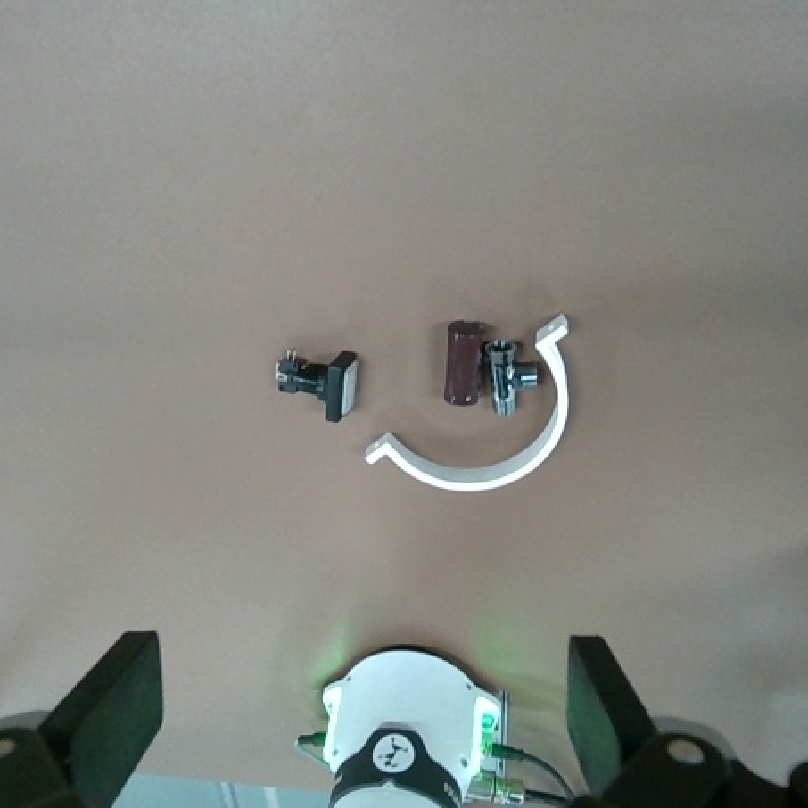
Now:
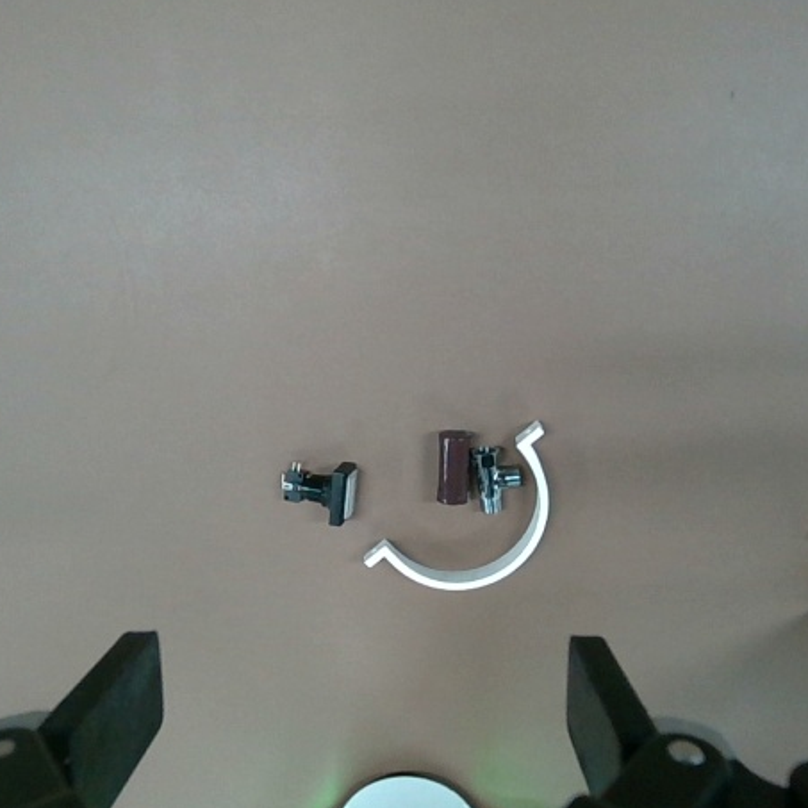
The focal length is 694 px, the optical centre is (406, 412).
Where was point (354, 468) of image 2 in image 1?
[353, 359]
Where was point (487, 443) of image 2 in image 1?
[504, 337]
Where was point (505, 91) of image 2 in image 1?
out of view
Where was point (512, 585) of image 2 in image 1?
[524, 487]
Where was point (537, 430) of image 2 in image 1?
[561, 328]
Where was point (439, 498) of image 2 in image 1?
[446, 396]
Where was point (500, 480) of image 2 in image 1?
[515, 380]
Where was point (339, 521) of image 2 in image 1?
[337, 417]
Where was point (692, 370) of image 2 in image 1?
[757, 261]
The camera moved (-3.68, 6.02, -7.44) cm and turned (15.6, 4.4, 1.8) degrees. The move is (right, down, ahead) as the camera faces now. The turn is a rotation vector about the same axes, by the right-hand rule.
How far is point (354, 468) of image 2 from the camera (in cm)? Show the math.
In image 1: (353, 359)
Lens distortion: small
With the camera's turn undone = (353, 359) rotated by (-15.6, -4.4, -1.8) degrees = (299, 553)
Parallax in y = 553 - 468 = 85 px
Pixels from centre = 553 - 412 = 141 px
Depth = (focal length * move down - pixels from centre * move ahead) / parallax = (694 * 6.02 - 141 * (-7.44)) / 85 = (4177.88 - (-1049.04)) / 85 = 5226.92 / 85 = 61.5 cm
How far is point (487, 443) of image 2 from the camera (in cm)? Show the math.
In image 1: (504, 337)
Lens distortion: small
With the camera's turn undone = (504, 337) rotated by (-15.6, -4.4, -1.8) degrees = (451, 525)
Parallax in y = 525 - 443 = 82 px
Pixels from centre = 525 - 412 = 113 px
Depth = (focal length * move down - pixels from centre * move ahead) / parallax = (694 * 6.02 - 113 * (-7.44)) / 82 = (4177.88 - (-840.72)) / 82 = 5018.6 / 82 = 61.2 cm
